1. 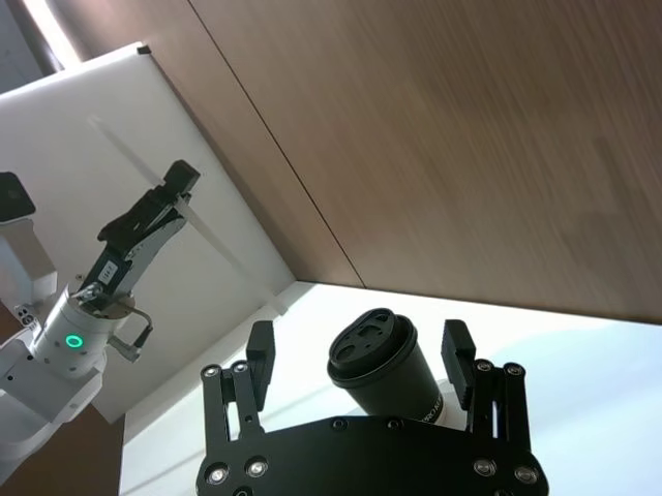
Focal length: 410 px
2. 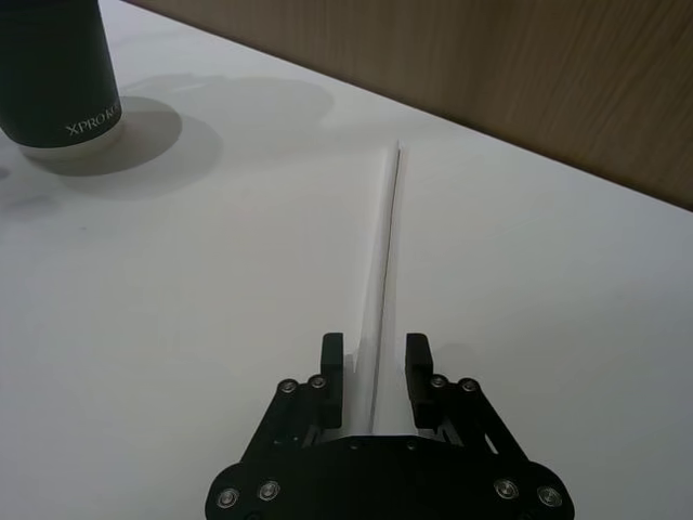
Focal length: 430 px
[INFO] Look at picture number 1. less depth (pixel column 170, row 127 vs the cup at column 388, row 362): the cup at column 388, row 362
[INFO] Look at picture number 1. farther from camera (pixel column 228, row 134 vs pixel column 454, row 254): pixel column 228, row 134
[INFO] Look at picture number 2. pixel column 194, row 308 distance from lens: 7.7 in
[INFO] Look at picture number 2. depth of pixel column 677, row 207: 10.7 in
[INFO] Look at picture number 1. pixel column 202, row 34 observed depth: 25.4 in
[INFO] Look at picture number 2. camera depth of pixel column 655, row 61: 9.3 in
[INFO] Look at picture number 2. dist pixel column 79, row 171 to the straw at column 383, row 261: 7.7 in
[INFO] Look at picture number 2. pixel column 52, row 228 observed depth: 9.1 in
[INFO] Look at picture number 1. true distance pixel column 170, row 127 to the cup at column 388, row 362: 29.2 in
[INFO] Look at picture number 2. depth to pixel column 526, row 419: 7.0 in
